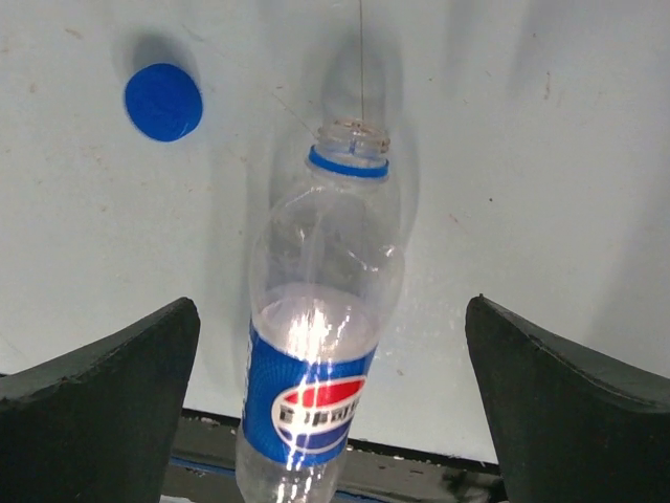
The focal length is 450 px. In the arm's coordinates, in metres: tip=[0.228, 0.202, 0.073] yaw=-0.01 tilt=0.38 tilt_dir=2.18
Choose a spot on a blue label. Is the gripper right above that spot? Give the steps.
Blue label: pixel (302, 395)
Going straight down, the gripper lands at: (364, 214)
Error right in the picture ~ -0.017 m
Error up in the picture ~ -0.065 m
Picture right, in the arm's axes = (cos(yaw), sin(yaw)) = (cos(-0.01), sin(-0.01)) = (1.000, -0.010)
Picture up, in the arm's axes = (-sin(yaw), cos(yaw)) = (0.010, 1.000)
Move = error right * picture right + error up * picture up = -0.017 * (1.000, -0.010) + (-0.065) * (0.010, 1.000) = (-0.018, -0.065) m
Goal = tip + move = (0.228, 0.202) + (-0.018, -0.065) = (0.210, 0.137) m
Length of the move = sqrt((-0.018)**2 + (-0.065)**2) = 0.067 m
Lined up (within 0.02 m)? 0.067 >= 0.02, so no
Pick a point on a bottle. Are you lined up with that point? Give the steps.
Bottle: pixel (336, 304)
Going straight down, the gripper lands at: (364, 214)
Error right in the picture ~ -0.004 m
Error up in the picture ~ -0.022 m
Picture right, in the arm's axes = (cos(yaw), sin(yaw)) = (cos(-0.01), sin(-0.01)) = (1.000, -0.010)
Picture up, in the arm's axes = (-sin(yaw), cos(yaw)) = (0.010, 1.000)
Move = error right * picture right + error up * picture up = -0.004 * (1.000, -0.010) + (-0.022) * (0.010, 1.000) = (-0.004, -0.022) m
Goal = tip + move = (0.228, 0.202) + (-0.004, -0.022) = (0.224, 0.180) m
Length of the move = sqrt((-0.004)**2 + (-0.022)**2) = 0.022 m
Lined up (within 0.02 m)? 0.022 >= 0.02, so no
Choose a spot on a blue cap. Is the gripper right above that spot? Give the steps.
Blue cap: pixel (163, 99)
Going straight down, the gripper lands at: (364, 214)
Error right in the picture ~ -0.083 m
Error up in the picture ~ 0.049 m
Picture right, in the arm's axes = (cos(yaw), sin(yaw)) = (cos(-0.01), sin(-0.01)) = (1.000, -0.010)
Picture up, in the arm's axes = (-sin(yaw), cos(yaw)) = (0.010, 1.000)
Move = error right * picture right + error up * picture up = -0.083 * (1.000, -0.010) + 0.049 * (0.010, 1.000) = (-0.083, 0.050) m
Goal = tip + move = (0.228, 0.202) + (-0.083, 0.050) = (0.145, 0.252) m
Length of the move = sqrt((-0.083)**2 + 0.050**2) = 0.097 m
Lined up (within 0.02 m)? 0.097 >= 0.02, so no
